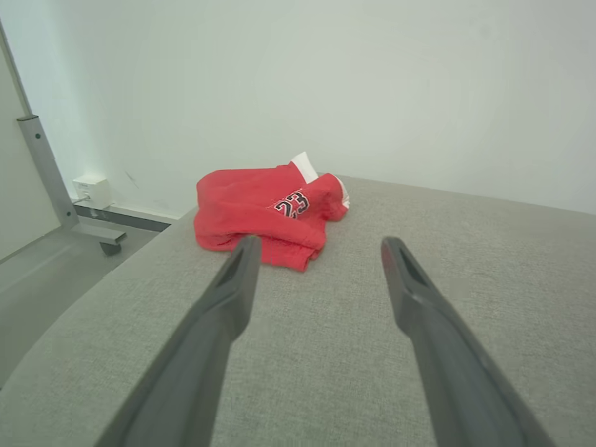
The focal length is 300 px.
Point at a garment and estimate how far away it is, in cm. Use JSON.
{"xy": [275, 203], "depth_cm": 32.5}
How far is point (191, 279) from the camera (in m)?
0.298
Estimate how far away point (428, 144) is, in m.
0.638
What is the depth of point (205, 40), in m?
0.656
